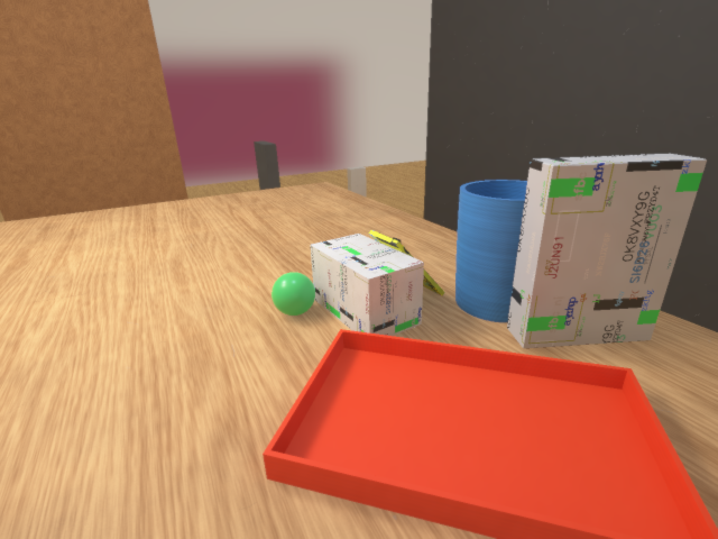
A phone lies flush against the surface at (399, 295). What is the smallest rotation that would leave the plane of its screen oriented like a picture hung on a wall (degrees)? 0 degrees
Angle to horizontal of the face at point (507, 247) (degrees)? 89 degrees
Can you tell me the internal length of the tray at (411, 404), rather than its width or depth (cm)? 19.1 cm
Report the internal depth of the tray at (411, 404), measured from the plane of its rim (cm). 1.5 cm
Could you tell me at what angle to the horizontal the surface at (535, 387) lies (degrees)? 0 degrees
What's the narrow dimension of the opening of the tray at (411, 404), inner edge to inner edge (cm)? 11.6 cm
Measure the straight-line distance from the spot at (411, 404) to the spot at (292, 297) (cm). 14.3 cm
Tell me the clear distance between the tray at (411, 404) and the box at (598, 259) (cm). 3.3 cm
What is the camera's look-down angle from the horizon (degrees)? 23 degrees
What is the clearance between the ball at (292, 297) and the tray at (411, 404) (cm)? 5.5 cm
